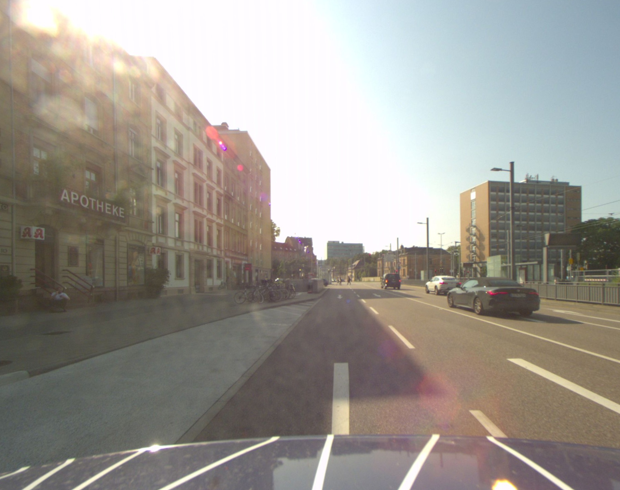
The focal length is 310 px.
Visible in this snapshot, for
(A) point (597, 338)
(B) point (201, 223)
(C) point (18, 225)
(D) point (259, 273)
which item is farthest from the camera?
(D) point (259, 273)

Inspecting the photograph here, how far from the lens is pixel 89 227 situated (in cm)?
1681

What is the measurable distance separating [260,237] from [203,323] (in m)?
42.5

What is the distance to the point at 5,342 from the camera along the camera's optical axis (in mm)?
8249

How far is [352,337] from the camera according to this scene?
8.25 metres

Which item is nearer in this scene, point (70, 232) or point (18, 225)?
point (18, 225)

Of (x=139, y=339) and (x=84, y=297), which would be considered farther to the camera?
(x=84, y=297)

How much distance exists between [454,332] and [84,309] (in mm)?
15867

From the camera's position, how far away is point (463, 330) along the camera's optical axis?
325 inches

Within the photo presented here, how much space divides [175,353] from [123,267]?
605 inches

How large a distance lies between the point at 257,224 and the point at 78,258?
3557cm

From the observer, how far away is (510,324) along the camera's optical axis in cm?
922

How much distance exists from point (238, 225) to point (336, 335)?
3558 centimetres

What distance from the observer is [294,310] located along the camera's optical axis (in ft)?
49.0

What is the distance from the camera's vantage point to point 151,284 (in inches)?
848

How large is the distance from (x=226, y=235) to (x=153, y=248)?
1578cm

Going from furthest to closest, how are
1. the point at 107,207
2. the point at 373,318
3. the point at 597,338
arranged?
the point at 107,207
the point at 373,318
the point at 597,338

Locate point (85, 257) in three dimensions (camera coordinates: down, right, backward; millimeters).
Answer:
(756, -11573, -17067)

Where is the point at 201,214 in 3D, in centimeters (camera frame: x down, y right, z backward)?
(-269, -994, -3026)

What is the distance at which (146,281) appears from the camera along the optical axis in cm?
2257

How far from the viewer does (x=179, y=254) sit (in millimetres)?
26637

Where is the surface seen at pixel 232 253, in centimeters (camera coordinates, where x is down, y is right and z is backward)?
(117, -940, -3925)

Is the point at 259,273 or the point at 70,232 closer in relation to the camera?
the point at 70,232
